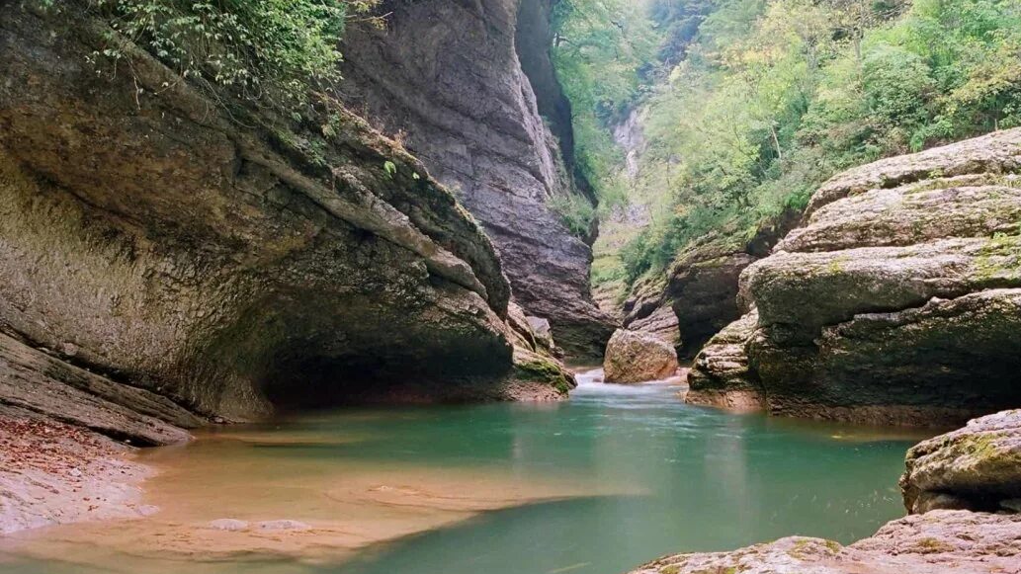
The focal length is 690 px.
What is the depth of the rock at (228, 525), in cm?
437.7
